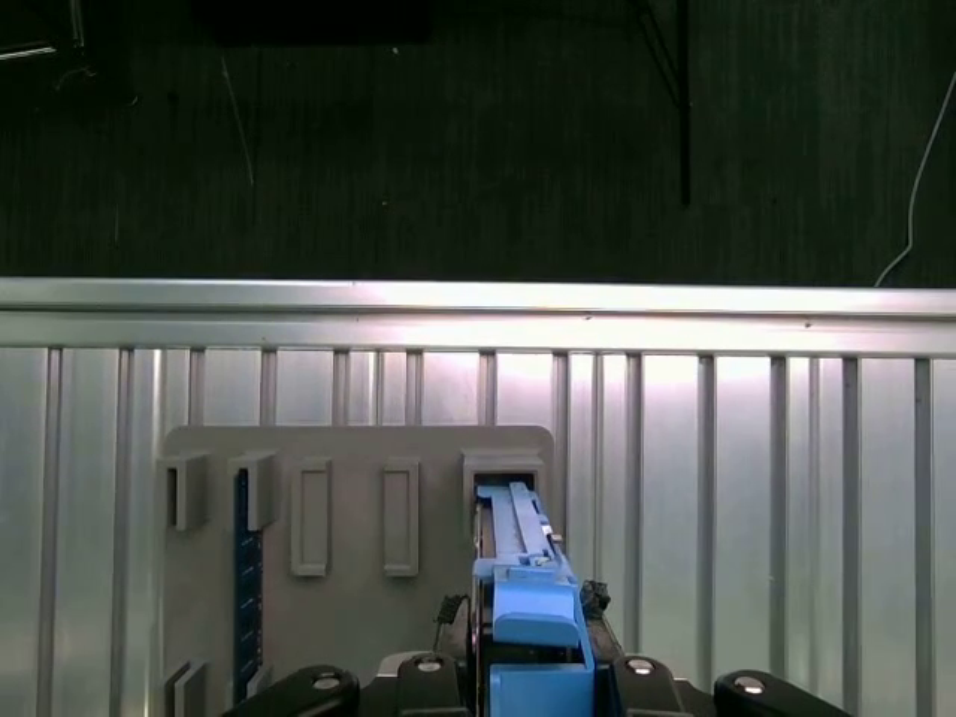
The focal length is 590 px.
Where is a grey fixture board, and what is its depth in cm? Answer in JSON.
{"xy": [360, 511], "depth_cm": 30.6}
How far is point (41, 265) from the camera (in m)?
1.13
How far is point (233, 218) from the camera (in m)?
1.12
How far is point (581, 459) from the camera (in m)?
0.32
